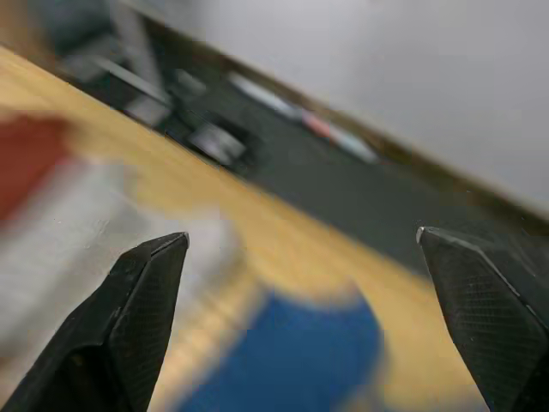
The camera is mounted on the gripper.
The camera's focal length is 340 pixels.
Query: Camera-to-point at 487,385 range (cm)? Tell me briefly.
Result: Roughly 7.2 centimetres from the viewpoint.
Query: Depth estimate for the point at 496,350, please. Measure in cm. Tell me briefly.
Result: It's about 6.9 centimetres away.
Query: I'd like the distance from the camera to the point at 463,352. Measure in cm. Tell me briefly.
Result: 8.2 centimetres.
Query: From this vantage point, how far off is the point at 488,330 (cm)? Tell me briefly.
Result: It's about 7.1 centimetres away.
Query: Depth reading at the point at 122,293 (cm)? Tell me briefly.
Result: The depth is 6.6 centimetres.
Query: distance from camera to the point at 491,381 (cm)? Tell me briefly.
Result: It's roughly 7.1 centimetres from the lens.
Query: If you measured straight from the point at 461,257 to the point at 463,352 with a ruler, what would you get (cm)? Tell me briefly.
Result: Around 2.4 centimetres.
